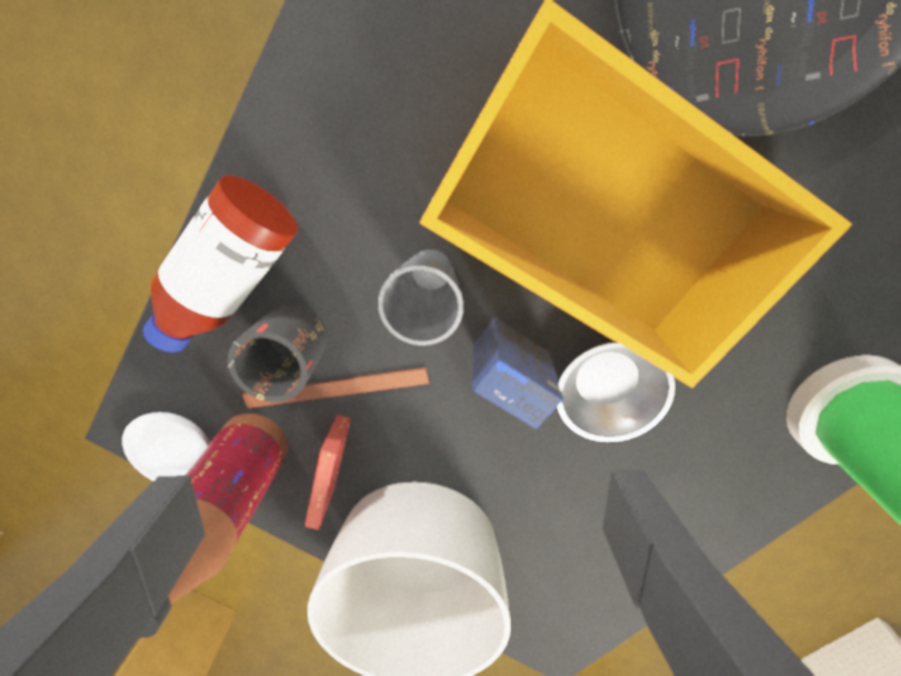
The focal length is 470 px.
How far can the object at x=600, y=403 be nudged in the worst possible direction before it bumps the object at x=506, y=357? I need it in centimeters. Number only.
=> 0.8
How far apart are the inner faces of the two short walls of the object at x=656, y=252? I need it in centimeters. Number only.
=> 18.3
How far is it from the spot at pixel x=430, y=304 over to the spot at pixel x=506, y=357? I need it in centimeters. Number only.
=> 6.6
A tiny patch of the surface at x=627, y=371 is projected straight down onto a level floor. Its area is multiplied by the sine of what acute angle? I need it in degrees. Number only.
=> 89
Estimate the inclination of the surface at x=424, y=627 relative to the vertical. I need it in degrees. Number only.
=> 7
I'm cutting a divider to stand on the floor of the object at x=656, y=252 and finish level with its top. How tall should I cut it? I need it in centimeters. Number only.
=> 6.7
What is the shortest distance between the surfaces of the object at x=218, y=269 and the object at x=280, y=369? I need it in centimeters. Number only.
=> 1.6
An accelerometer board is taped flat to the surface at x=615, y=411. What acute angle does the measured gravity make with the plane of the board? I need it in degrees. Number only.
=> 46
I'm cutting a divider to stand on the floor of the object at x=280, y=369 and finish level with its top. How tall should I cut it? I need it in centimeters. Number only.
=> 5.3
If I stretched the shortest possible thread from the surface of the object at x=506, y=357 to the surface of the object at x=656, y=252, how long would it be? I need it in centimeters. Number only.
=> 4.9
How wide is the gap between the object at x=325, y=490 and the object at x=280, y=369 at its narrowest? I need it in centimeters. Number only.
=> 5.2
